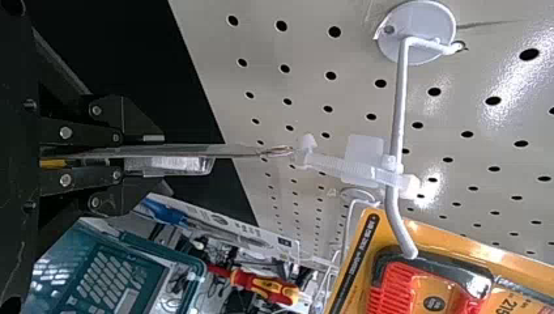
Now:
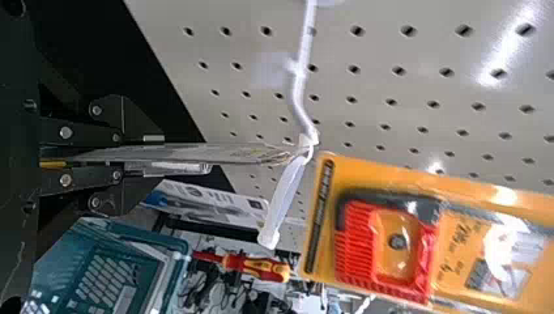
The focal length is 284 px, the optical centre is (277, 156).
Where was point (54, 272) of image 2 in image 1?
[55, 267]
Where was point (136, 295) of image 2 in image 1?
[139, 298]
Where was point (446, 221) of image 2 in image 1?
[492, 294]
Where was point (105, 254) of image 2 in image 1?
[108, 252]
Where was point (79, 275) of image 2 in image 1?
[80, 271]
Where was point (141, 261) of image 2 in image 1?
[146, 263]
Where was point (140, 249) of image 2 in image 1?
[148, 256]
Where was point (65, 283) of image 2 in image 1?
[66, 278]
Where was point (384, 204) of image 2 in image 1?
[431, 271]
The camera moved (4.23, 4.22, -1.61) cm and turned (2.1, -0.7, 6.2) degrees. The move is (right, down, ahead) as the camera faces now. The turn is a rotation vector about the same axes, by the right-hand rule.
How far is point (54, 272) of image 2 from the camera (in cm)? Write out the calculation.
Match in image 1: (55, 267)
Lens distortion: small
With the camera's turn undone = (55, 267) rotated by (-2.1, 0.7, -6.2) degrees = (71, 302)
Disparity in y = 302 − 272 = 30 px
Pixels from centre = 302 − 156 = 146 px
Depth = (focal length × move down − pixels from centre × move ahead) ÷ disparity = (284 × 4.22 − 146 × (-1.61)) ÷ 30 = (1198.48 − (-235.06)) ÷ 30 = 1433.54 ÷ 30 = 47.8 cm
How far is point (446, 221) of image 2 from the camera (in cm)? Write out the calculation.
Match in image 1: (492, 294)
Lens distortion: small
With the camera's turn undone = (492, 294) rotated by (-2.1, 0.7, -6.2) degrees = (516, 283)
Disparity in x = 516 − 446 = 70 px
Pixels from centre = 516 − 277 = 239 px
Depth = (focal length × move right − pixels from centre × move ahead) ÷ disparity = (284 × 4.23 − 239 × (-1.61)) ÷ 70 = (1201.32 − (-384.79)) ÷ 70 = 1586.11 ÷ 70 = 22.7 cm
